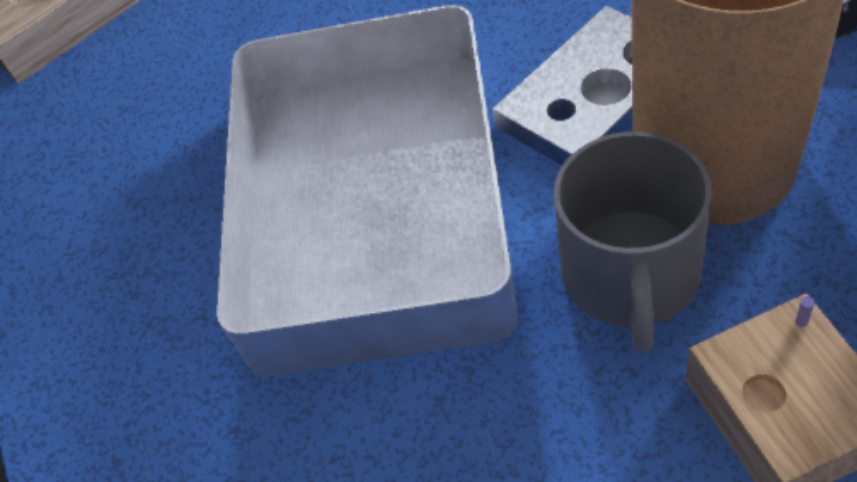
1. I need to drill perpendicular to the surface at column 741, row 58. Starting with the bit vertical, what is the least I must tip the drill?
90 deg
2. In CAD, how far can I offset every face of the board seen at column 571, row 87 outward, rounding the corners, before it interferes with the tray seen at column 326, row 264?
0.4 centimetres
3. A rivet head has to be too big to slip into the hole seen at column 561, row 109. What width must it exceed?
2.0 centimetres
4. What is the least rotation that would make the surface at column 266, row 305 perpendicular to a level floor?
90 deg
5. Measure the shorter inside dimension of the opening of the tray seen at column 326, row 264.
16.5 centimetres
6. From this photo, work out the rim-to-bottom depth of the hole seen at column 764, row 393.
0.6 centimetres
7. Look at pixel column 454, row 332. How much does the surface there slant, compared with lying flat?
90 deg
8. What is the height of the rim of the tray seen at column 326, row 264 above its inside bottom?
4.9 centimetres
